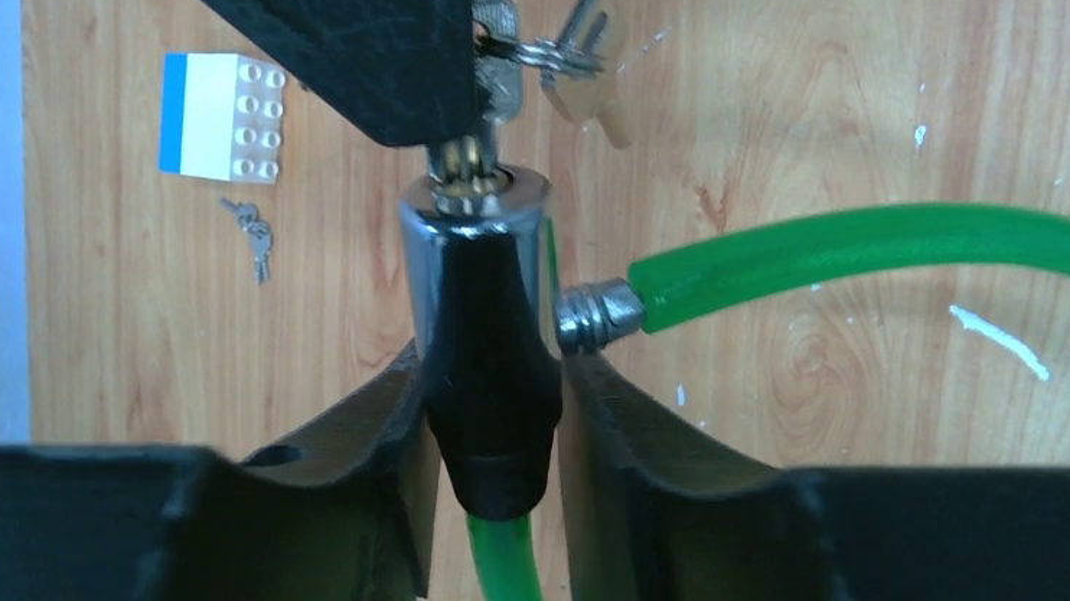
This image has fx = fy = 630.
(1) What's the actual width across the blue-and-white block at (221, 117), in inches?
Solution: The blue-and-white block at (221, 117): about 2.5 inches.
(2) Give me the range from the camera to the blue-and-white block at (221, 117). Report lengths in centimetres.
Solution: The camera is 31.8 centimetres from the blue-and-white block at (221, 117).
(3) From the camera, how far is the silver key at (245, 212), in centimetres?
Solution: Depth: 35.5 centimetres.
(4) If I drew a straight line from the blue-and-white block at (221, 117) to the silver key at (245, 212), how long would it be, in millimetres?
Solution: Best guess: 59 millimetres.
